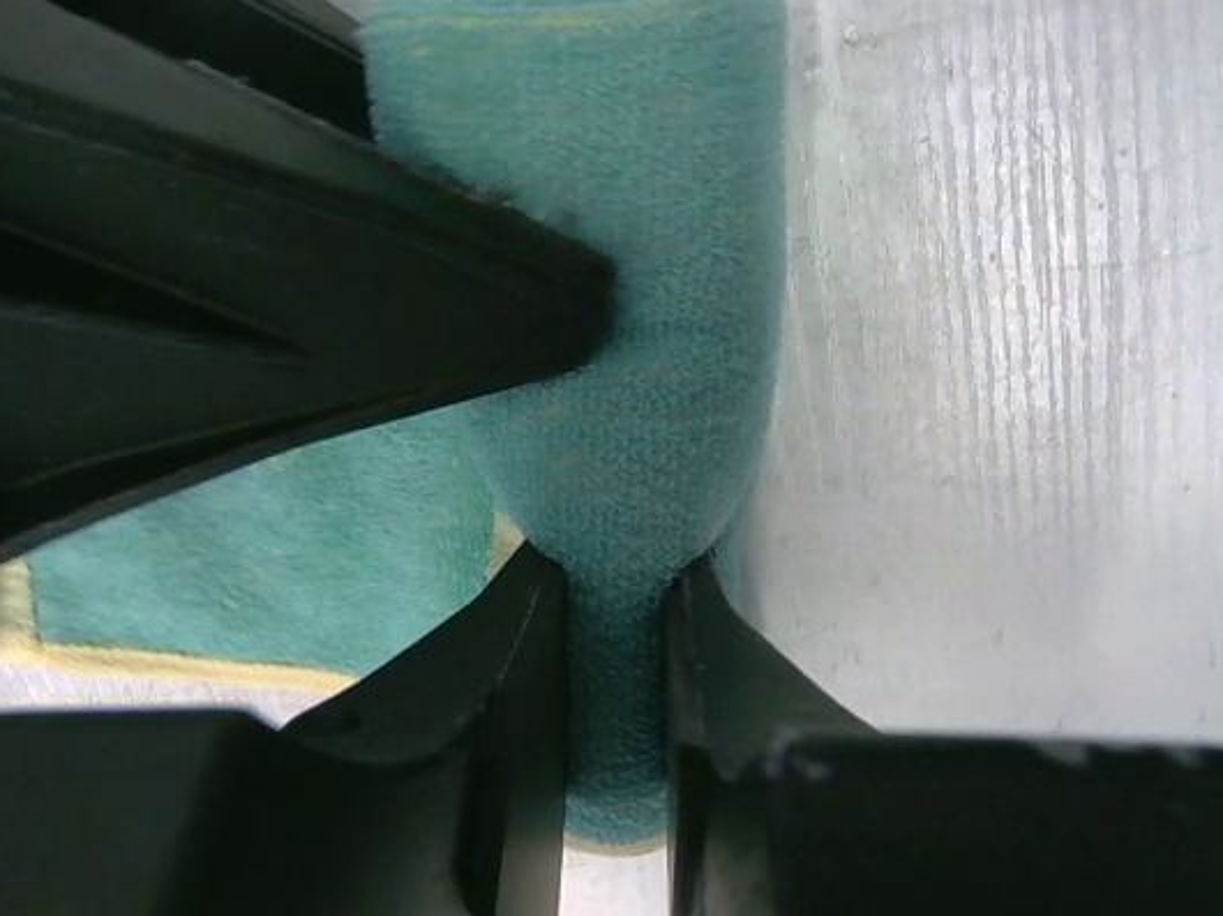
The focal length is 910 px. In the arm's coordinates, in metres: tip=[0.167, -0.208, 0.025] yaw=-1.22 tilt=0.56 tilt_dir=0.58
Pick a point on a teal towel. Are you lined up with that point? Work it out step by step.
Teal towel: pixel (596, 91)
Going straight down, the gripper lands at: (620, 553)
Error right in the image ≈ 0.000 m
Error up in the image ≈ 0.070 m
Image right, in the arm's axes = (cos(yaw), sin(yaw)) = (cos(-1.22), sin(-1.22)) = (0.344, -0.939)
Image up, in the arm's axes = (-sin(yaw), cos(yaw)) = (0.939, 0.344)
Move = error right × image right + error up × image up = 0.000 × (0.344, -0.939) + 0.070 × (0.939, 0.344) = (0.066, 0.024) m
New position = tip + move = (0.167, -0.208) + (0.066, 0.024) = (0.233, -0.184) m
Distance to move = √(0.066² + 0.024²) = 0.070 m
Lined up (within 0.02 m)? 0.070 ≥ 0.02, so no
